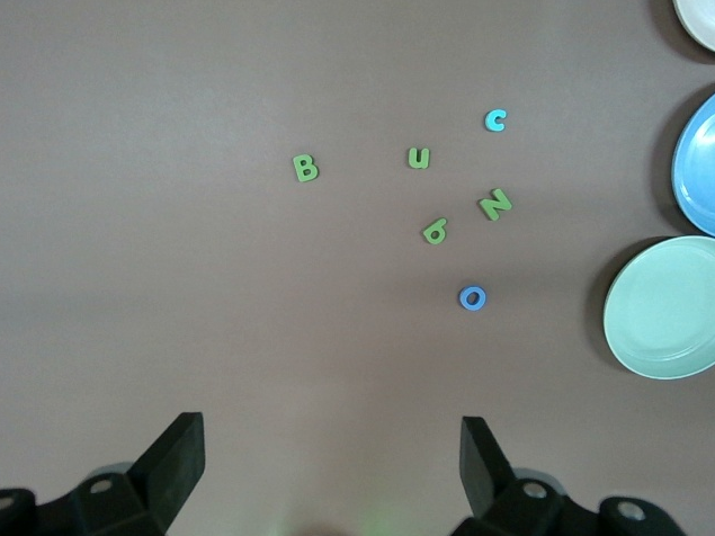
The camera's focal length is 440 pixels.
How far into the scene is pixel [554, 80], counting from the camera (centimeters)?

51.9 cm

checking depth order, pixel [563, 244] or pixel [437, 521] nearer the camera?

pixel [563, 244]

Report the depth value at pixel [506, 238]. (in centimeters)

56.4 cm

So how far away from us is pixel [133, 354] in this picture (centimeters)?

59.6 cm

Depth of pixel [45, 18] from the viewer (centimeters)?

49.8 cm

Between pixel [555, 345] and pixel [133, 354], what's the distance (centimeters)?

58.3 cm

